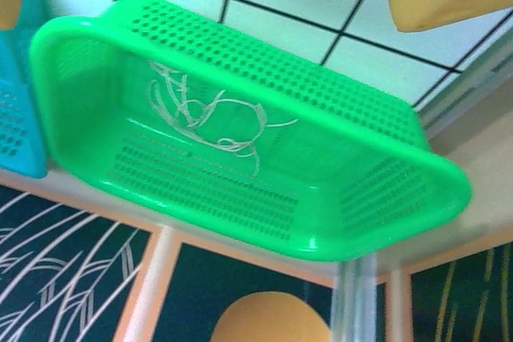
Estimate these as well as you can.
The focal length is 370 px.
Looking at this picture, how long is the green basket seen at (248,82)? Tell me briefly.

Roughly 36.8 cm.

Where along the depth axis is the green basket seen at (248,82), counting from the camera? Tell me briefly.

About 25.7 cm from the camera.

